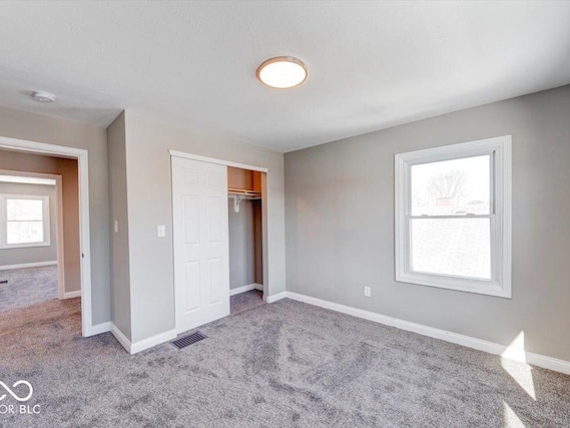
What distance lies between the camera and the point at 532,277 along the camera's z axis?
7.79 ft

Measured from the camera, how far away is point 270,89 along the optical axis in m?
2.26

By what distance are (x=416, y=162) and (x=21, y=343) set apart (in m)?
4.70

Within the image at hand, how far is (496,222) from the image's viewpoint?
256 cm

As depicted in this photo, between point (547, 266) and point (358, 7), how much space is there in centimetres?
256

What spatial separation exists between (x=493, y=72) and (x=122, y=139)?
10.8ft

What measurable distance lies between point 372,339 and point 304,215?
1.94m

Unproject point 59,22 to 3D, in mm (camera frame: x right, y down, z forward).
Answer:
(-1213, -1028, 1432)

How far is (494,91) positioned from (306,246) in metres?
2.79

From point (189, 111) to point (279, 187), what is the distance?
193cm

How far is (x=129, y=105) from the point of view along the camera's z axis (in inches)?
100

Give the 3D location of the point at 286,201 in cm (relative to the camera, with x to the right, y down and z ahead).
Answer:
(1, -19, 436)

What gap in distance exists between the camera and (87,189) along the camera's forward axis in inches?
117

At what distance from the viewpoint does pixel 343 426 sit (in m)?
1.69

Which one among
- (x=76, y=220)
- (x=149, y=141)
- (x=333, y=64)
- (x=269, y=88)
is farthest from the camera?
(x=76, y=220)

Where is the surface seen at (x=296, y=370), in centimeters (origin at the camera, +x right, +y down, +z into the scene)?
(9, 134, 230)

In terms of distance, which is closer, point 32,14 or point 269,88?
point 32,14

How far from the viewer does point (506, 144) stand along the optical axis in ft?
8.13

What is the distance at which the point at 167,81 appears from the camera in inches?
82.5

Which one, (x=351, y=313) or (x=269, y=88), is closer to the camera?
(x=269, y=88)

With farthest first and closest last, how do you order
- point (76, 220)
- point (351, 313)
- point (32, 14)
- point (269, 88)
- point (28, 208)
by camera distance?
point (28, 208), point (76, 220), point (351, 313), point (269, 88), point (32, 14)

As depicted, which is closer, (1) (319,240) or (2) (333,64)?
(2) (333,64)

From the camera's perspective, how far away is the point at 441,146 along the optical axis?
285 cm
